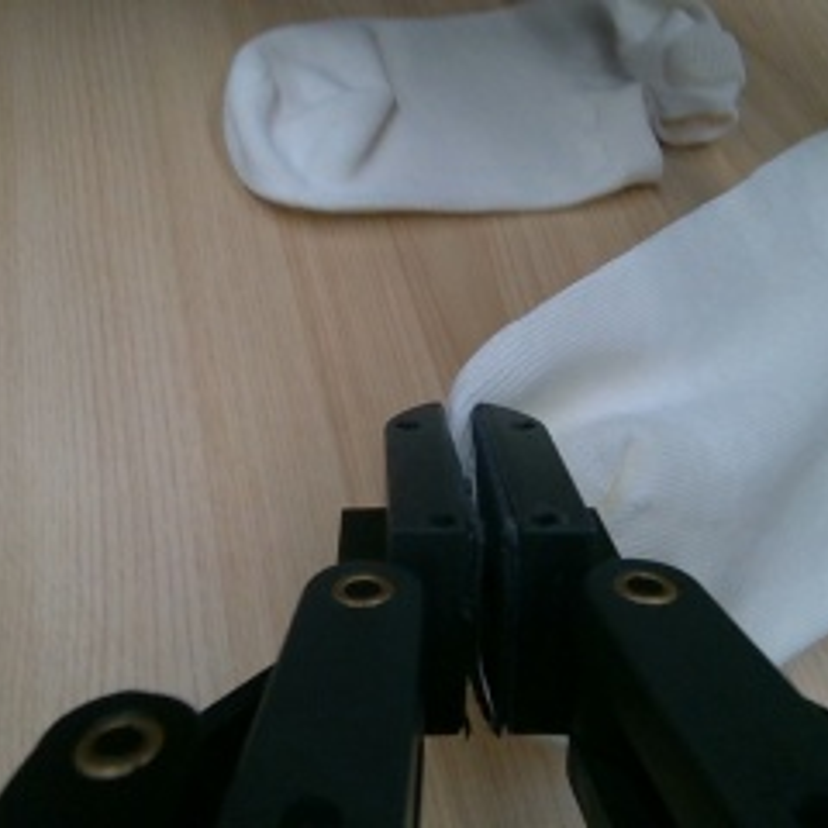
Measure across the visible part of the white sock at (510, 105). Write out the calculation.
Physical span ≈ 15.4 cm
Endpoints: (225, 105), (733, 105)
Apparent span = 733 - 225 = 508 px
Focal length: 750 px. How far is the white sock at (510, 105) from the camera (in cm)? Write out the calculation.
Distance from the camera = focal length · physical span / apparent span = 750 · 15.4 / 508 = 22.7 cm
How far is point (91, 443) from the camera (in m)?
0.154
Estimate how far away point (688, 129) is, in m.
0.227
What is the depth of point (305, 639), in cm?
6.2
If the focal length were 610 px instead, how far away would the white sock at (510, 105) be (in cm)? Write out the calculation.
Distance from the camera = focal length · physical span / apparent span = 610 · 15.4 / 508 = 18.5 cm
